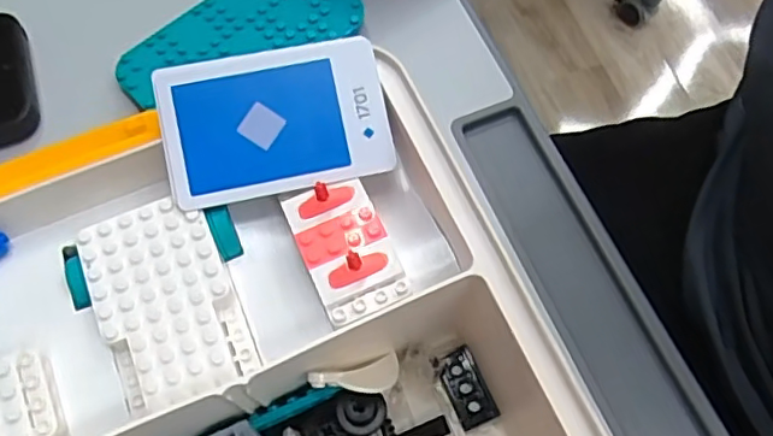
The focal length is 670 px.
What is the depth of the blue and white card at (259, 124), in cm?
26.3
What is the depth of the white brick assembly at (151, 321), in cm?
24.8
